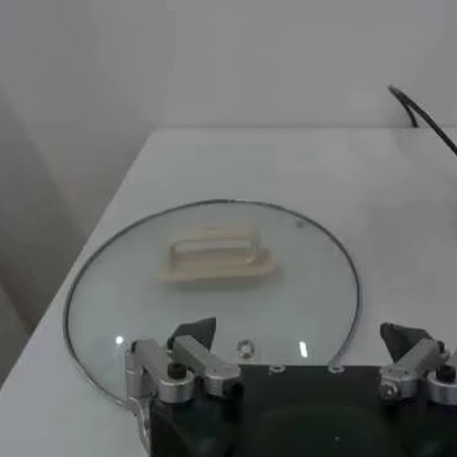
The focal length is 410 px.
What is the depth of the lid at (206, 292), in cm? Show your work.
Actual size: about 28.0 cm
Edge pixels: (64, 319), (352, 266)
Apparent size = sqrt((352 - 64)^2 + (319 - 266)^2) = 293 px
Distance from the camera = focal length * actual size / apparent size = 410 * 28.0 / 293 = 39.2 cm
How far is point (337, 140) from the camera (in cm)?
65.3
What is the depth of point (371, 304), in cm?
39.5
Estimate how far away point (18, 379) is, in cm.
33.4
